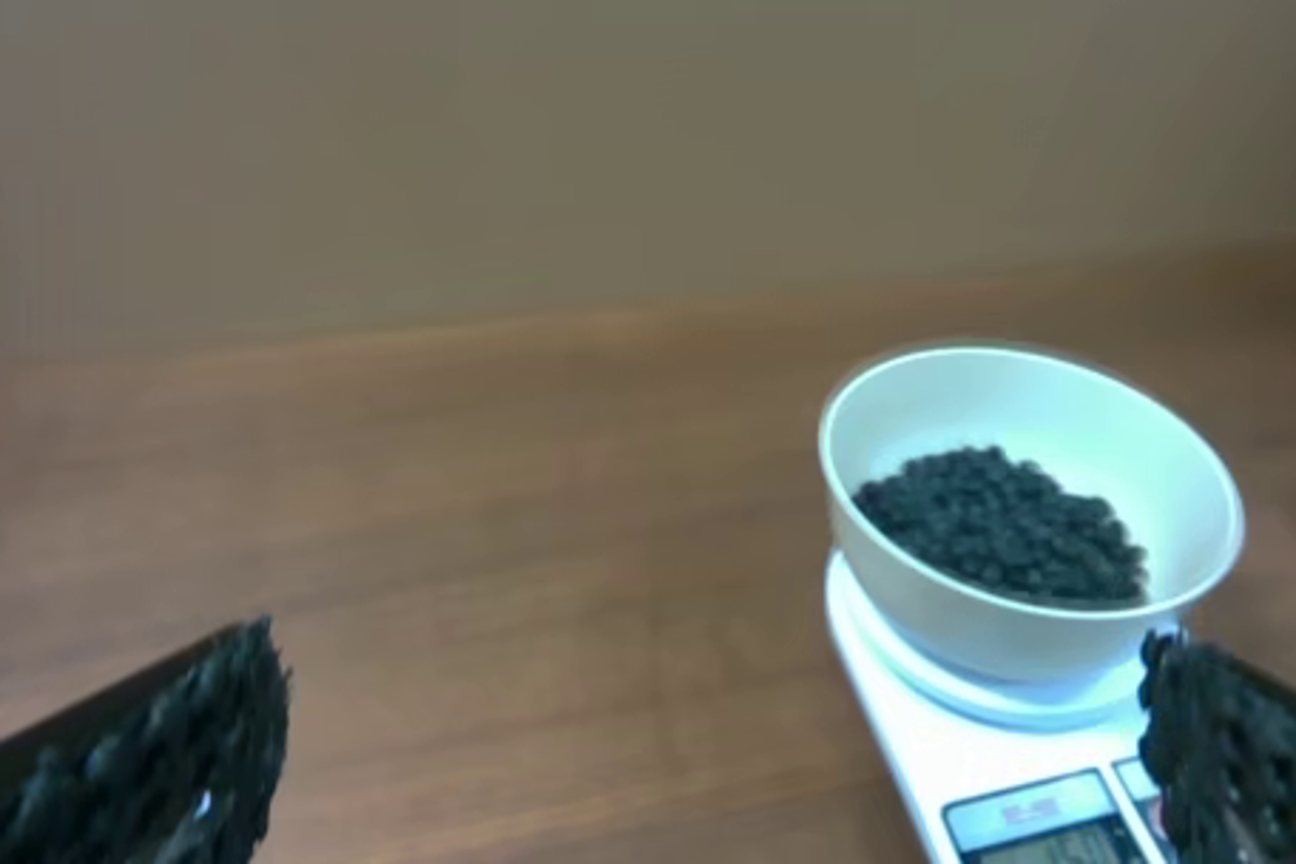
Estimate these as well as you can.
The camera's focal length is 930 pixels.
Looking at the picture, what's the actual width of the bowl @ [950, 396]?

It measures about 6.3 in.

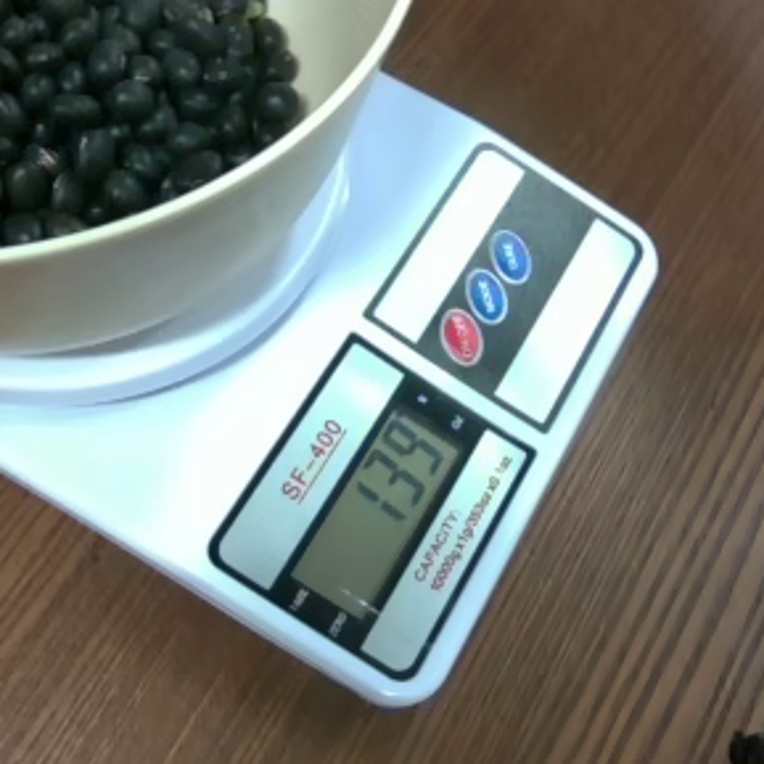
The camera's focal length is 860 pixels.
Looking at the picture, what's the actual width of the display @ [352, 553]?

It measures about 0.8 in.

